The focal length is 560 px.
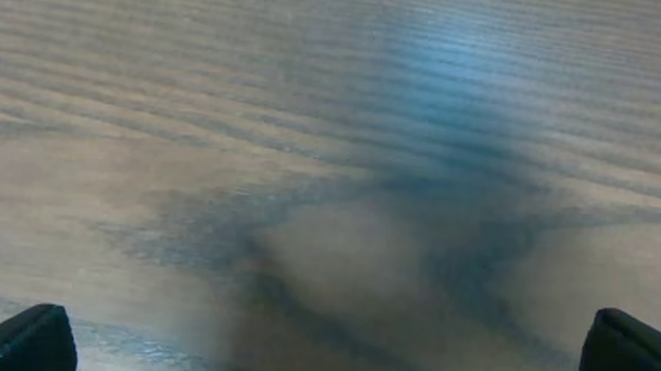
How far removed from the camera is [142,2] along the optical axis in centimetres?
23.3

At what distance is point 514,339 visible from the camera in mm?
194

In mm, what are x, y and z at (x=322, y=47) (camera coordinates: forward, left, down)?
(229, 3, -58)

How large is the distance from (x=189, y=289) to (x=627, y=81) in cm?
19.3

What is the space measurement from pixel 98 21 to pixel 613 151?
21.7 cm

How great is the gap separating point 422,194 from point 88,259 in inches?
4.81

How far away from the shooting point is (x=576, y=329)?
0.642 ft

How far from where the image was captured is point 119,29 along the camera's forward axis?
22.8cm

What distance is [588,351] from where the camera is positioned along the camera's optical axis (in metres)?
0.098

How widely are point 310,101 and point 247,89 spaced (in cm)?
2.6

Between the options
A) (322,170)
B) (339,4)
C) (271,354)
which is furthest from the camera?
(339,4)

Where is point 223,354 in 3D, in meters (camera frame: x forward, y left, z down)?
(0.188, 0.035, 0.056)

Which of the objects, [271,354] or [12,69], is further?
[12,69]

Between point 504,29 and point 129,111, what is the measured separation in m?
0.160

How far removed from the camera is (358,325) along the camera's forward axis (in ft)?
0.633

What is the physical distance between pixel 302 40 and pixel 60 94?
10.0cm

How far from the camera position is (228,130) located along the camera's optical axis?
0.704ft

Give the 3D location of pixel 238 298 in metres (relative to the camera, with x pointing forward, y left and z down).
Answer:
(0.194, 0.032, 0.038)

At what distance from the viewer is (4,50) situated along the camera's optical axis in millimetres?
222

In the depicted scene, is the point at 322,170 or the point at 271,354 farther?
the point at 322,170

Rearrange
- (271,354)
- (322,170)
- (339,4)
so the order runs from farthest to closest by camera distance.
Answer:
1. (339,4)
2. (322,170)
3. (271,354)

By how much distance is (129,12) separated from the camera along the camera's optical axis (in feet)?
0.758
